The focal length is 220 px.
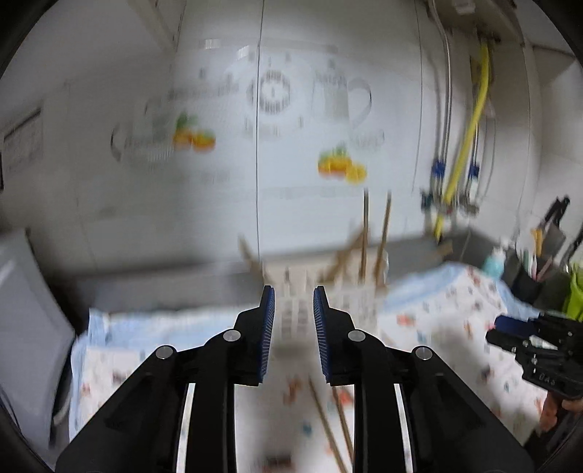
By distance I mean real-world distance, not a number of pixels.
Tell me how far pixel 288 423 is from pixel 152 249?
0.346 m

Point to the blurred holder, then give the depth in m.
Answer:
[350,295], 0.291 m

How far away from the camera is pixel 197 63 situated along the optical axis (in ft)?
0.752

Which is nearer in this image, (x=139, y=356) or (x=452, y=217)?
(x=139, y=356)

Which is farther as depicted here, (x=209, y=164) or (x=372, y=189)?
(x=372, y=189)

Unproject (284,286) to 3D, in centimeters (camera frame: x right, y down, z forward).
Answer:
(-1.4, 7.7, 33.2)

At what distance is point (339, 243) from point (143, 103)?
1.408 ft

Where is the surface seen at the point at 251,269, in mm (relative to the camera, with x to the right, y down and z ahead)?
(-71, 56, 369)

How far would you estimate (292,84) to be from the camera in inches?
11.25

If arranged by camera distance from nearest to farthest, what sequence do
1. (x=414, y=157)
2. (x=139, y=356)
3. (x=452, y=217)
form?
(x=139, y=356), (x=414, y=157), (x=452, y=217)

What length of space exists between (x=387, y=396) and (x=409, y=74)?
0.502 metres

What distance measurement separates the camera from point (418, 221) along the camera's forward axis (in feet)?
1.593

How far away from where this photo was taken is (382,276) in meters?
0.348

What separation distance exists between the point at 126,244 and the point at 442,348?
605 mm

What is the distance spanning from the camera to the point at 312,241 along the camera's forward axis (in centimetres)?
41.7

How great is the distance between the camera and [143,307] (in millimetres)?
337

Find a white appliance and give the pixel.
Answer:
[26, 309]

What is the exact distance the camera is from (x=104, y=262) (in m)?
0.306

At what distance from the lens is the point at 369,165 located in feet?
1.258
